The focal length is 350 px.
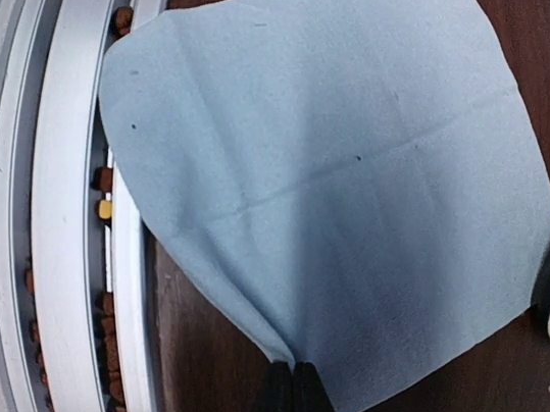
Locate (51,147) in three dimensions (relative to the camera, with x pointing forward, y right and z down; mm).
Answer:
(91, -69, -17)

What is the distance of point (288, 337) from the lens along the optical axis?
0.095m

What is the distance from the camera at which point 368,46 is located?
0.096 meters

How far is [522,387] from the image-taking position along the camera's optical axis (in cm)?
10.2

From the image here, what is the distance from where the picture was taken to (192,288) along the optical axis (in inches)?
3.73

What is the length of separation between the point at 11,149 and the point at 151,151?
0.169 feet

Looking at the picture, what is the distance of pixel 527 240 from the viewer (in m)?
0.100

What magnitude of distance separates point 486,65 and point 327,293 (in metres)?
0.095

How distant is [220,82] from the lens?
0.303 feet

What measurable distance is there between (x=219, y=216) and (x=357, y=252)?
4.0 centimetres

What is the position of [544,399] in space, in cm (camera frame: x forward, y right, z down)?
(10.4, 11.7, 8.8)

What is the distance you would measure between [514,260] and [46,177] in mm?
157

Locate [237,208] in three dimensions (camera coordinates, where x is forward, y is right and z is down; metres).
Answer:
(0.093, -0.010, 0.001)

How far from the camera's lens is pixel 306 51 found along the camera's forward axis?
0.309 ft

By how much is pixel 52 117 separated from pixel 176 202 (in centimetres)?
5.0

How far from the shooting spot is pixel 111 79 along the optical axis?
0.296 feet

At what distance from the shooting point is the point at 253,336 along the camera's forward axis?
0.092 metres
